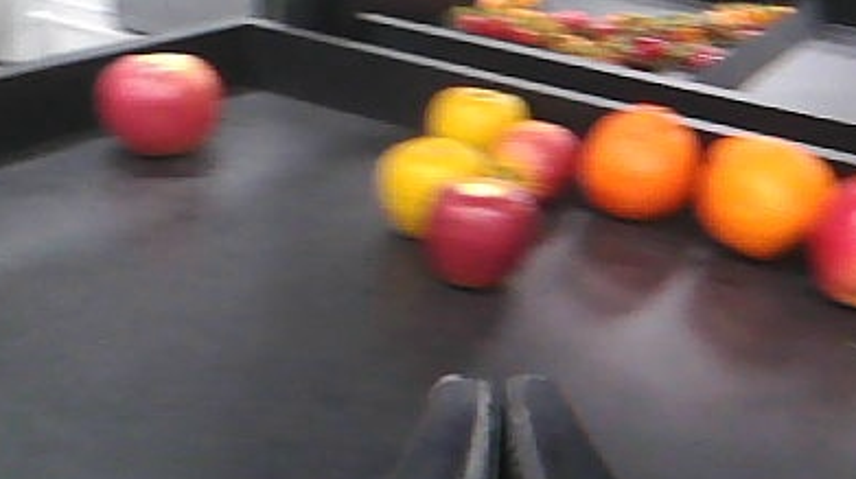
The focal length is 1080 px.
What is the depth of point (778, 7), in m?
1.611
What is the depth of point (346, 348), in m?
0.679
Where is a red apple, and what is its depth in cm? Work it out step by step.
Location: (484, 224)
Edge pixels: (464, 285), (499, 179)
Size in pixels = sqrt((499 - 464)^2 + (285 - 179)^2) = 112 px
Actual size ≈ 7.9 cm
Distance from the camera = focal length * actual size / size in pixels = 1080 * 7.9 / 112 = 76.2 cm
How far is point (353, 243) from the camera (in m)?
0.825
